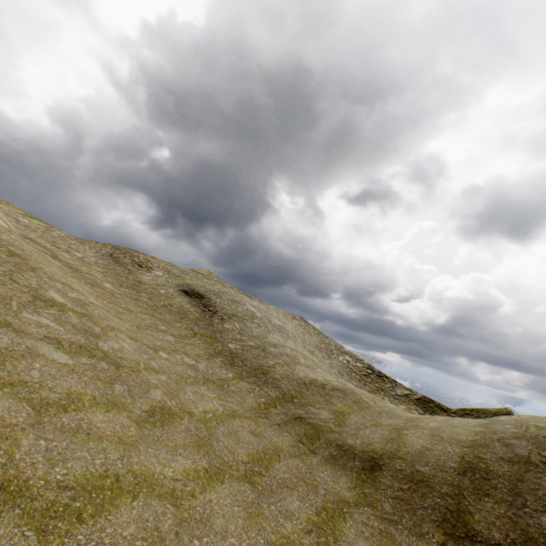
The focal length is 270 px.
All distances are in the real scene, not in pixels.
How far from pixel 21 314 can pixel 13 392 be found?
4342 mm

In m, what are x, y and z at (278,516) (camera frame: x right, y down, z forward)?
(0.17, 7.60, 8.52)

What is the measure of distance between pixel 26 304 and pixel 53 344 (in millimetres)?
2340

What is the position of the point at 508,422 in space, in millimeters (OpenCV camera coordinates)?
(12114, 7717, 14070)

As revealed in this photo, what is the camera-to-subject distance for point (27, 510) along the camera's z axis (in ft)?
17.6

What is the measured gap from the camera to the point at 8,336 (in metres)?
8.99

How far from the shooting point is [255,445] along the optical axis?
11594 millimetres

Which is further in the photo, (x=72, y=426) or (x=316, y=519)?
(x=316, y=519)

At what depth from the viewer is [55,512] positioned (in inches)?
221

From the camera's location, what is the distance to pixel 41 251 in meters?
21.4

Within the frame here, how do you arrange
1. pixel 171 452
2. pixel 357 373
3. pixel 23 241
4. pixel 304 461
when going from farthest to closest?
1. pixel 357 373
2. pixel 23 241
3. pixel 304 461
4. pixel 171 452

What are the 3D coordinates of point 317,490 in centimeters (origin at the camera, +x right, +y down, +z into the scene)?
(165, 802, 1008)

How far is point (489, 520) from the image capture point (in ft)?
29.8

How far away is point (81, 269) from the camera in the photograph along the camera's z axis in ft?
78.8

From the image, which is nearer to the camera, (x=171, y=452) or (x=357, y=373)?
(x=171, y=452)

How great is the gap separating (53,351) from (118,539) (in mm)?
6861

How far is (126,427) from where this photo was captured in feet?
29.1

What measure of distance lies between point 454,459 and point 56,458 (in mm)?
14302

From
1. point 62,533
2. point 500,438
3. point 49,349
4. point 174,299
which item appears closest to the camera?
point 62,533

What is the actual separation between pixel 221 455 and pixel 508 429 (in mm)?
13548

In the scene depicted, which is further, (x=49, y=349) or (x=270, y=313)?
(x=270, y=313)

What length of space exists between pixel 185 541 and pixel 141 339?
1159 centimetres

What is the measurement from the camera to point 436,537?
865cm
